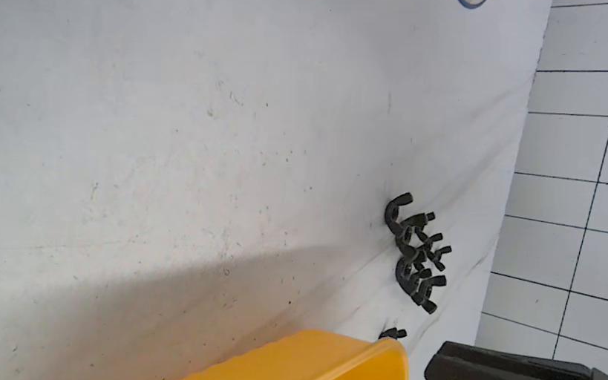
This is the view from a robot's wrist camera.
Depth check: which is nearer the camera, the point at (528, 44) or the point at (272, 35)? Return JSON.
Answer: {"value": "point at (272, 35)"}
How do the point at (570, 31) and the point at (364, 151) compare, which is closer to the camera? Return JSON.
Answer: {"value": "point at (364, 151)"}
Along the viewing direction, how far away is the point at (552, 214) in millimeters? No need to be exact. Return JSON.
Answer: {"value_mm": 712}
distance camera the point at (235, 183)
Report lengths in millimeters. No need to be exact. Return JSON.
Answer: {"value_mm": 270}
